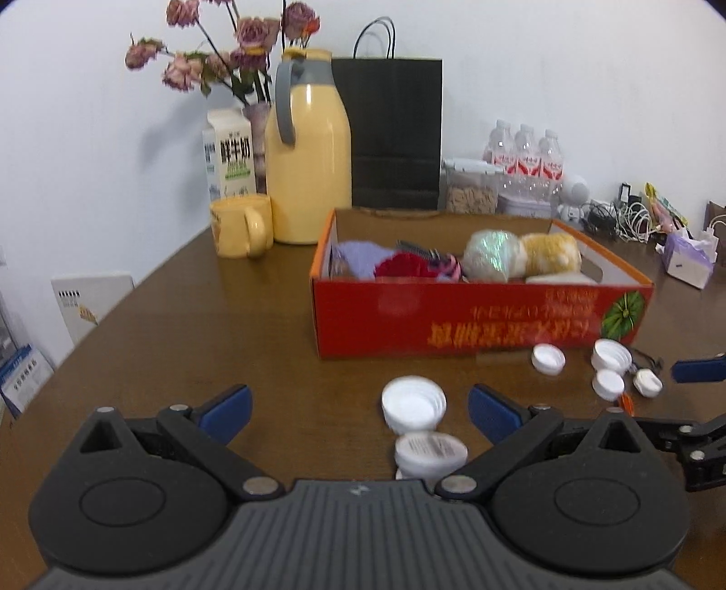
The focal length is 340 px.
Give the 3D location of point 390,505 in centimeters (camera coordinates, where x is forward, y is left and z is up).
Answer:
(5.4, -0.5, -3.7)

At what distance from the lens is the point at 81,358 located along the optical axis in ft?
0.843

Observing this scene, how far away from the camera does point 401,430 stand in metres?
0.202

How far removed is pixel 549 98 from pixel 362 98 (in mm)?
462

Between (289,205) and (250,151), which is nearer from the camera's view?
(289,205)

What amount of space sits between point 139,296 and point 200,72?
388 millimetres

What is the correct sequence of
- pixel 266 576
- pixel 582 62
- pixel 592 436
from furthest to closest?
pixel 582 62 → pixel 592 436 → pixel 266 576

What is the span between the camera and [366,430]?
0.208 m

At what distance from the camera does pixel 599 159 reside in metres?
0.665

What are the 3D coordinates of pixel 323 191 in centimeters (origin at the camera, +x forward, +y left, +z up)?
(49.4, 5.7, 16.9)

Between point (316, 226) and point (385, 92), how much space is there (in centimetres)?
29.4

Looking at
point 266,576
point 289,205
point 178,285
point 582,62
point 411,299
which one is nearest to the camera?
point 266,576

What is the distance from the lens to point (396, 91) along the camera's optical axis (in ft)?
1.758

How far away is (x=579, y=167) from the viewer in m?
0.682

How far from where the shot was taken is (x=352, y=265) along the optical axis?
345 millimetres

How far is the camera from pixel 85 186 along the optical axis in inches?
27.03

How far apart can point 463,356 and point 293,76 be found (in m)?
0.450

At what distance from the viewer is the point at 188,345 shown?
0.288 m

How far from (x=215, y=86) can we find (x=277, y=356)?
68.3 centimetres

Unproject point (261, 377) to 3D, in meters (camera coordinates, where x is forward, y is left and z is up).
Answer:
(0.253, 0.078, -0.058)

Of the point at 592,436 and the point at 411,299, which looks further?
the point at 411,299

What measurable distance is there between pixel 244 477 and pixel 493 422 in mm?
89

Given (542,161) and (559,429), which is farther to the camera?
(542,161)
